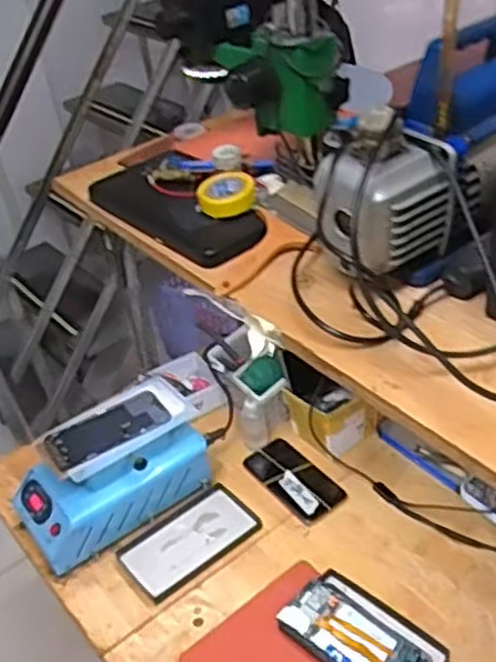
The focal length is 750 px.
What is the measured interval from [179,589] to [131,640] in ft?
0.267

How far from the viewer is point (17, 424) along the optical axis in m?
1.830

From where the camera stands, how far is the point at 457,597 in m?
0.886

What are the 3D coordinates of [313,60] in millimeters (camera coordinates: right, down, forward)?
(67, -275, 761)

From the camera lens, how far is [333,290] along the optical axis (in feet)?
2.434

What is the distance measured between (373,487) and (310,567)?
0.151 metres

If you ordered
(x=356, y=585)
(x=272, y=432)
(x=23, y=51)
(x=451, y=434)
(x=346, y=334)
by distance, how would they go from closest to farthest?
1. (x=451, y=434)
2. (x=346, y=334)
3. (x=356, y=585)
4. (x=272, y=432)
5. (x=23, y=51)

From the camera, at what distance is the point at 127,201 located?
35.11 inches

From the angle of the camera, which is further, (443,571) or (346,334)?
(443,571)

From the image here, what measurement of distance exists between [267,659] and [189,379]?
478 millimetres

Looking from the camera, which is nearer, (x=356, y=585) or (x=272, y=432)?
(x=356, y=585)

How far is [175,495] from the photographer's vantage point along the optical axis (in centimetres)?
102.6

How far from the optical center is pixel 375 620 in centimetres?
85.4

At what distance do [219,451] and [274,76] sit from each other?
55.6cm

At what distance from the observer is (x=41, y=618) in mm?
1648

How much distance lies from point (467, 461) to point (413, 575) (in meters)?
0.404

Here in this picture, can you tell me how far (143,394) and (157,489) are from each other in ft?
0.419

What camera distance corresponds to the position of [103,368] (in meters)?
2.030

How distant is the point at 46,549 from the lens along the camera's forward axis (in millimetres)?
965

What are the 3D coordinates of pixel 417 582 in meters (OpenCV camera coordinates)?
(0.205, 0.304, 0.903)

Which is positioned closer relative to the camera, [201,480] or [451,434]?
[451,434]

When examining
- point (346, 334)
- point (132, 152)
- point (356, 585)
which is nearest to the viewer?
point (346, 334)

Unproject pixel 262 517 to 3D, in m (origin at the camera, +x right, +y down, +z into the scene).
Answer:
(0.020, 0.248, 1.006)
